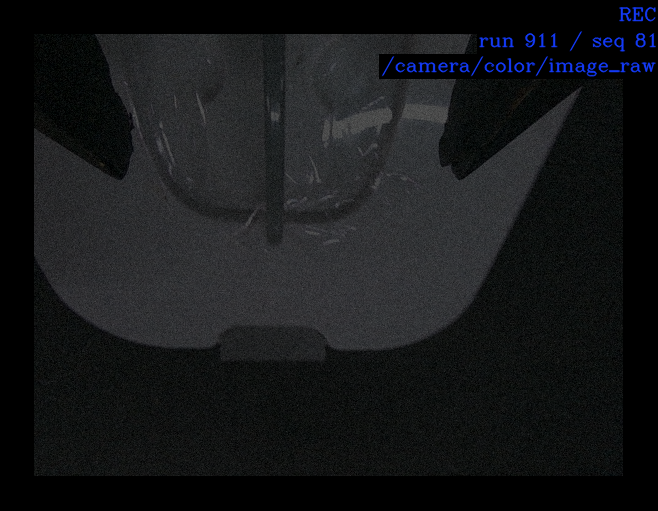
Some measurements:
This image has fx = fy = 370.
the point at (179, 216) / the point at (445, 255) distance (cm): 12
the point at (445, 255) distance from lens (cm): 18
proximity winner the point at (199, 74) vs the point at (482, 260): point at (199, 74)
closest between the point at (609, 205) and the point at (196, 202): point at (196, 202)
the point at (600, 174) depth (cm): 18
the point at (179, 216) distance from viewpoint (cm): 16
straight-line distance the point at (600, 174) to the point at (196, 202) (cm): 19
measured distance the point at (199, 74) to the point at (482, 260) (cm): 15
